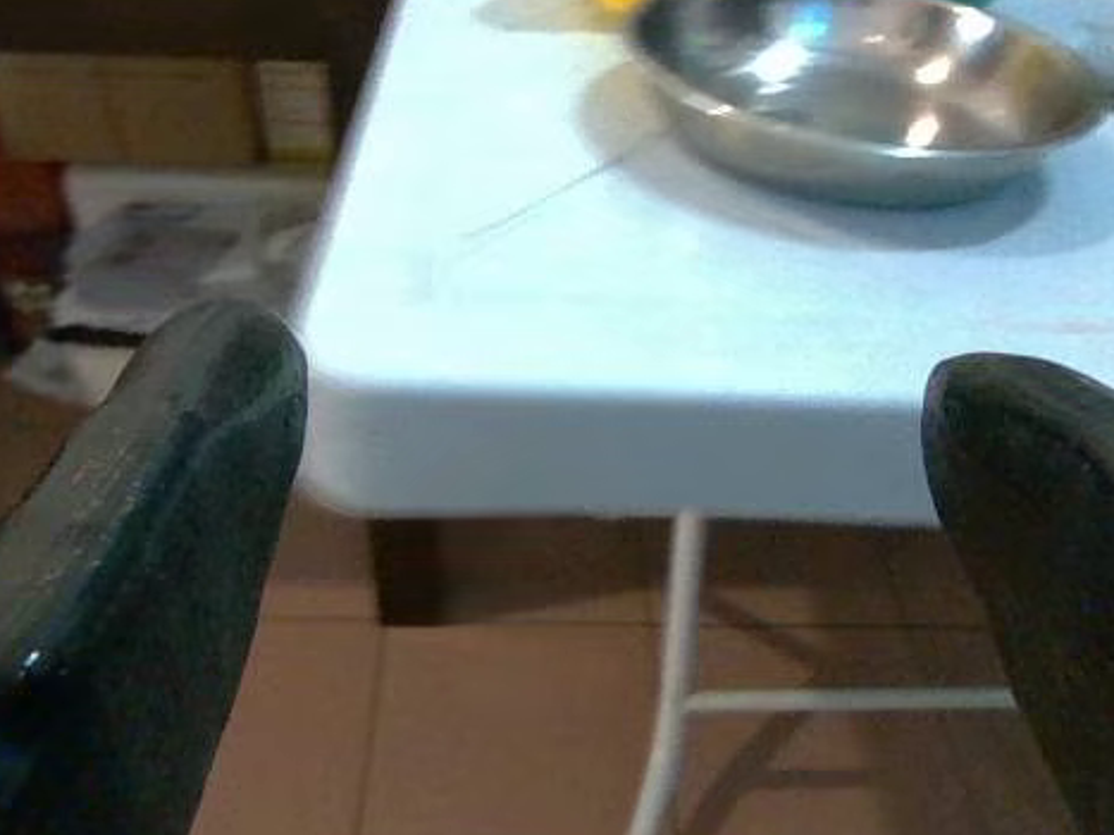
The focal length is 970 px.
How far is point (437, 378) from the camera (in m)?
0.217
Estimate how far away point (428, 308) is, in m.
0.235
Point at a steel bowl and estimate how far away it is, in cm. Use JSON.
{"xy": [824, 87], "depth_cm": 36.2}
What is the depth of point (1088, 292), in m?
0.257
